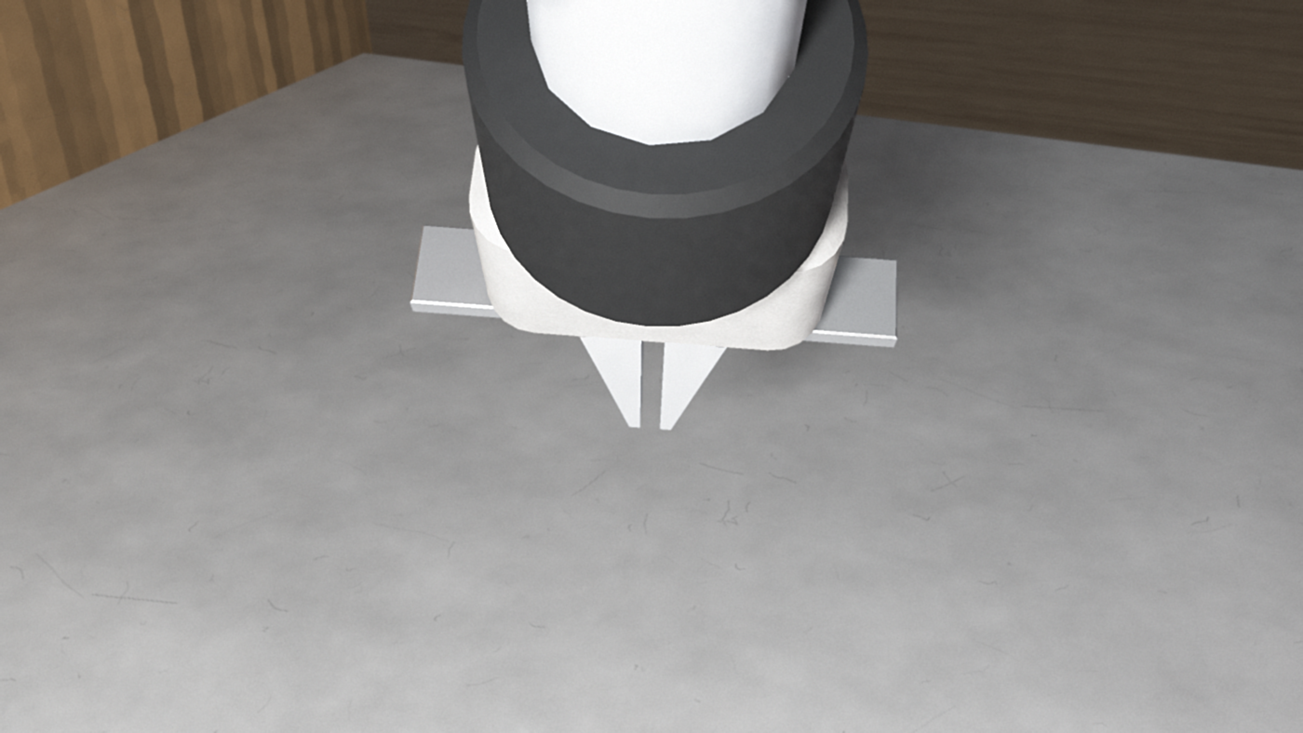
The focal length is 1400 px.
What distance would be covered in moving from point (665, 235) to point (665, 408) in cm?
17.0

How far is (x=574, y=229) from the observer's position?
25.4cm

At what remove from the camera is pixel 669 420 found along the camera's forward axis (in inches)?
16.70

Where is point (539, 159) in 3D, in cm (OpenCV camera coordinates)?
(-2.0, -3.6, 24.4)

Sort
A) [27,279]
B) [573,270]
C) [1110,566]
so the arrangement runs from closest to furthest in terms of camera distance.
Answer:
[573,270]
[1110,566]
[27,279]

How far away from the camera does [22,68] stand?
974mm

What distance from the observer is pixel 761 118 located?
247mm

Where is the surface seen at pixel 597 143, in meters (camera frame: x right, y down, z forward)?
(-0.010, -0.039, 0.245)

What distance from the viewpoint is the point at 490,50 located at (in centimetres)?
25.2

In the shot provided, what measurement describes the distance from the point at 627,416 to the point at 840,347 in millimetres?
350

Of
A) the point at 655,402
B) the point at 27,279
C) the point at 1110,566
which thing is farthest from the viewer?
the point at 27,279

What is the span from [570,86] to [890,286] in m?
0.133

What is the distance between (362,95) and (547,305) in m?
0.910

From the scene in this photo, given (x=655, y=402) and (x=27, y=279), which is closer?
(x=655, y=402)

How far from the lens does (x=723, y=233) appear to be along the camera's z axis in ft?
0.823

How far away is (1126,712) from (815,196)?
0.319 metres

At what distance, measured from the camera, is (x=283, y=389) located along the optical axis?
737mm

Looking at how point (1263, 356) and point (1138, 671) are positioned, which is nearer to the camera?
point (1138, 671)

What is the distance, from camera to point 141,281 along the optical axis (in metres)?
0.865

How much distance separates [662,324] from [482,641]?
0.300 m

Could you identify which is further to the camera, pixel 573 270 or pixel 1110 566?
pixel 1110 566

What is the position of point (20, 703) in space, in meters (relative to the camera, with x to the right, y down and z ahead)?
(-0.239, 0.128, 0.530)

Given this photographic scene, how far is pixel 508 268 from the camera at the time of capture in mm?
308
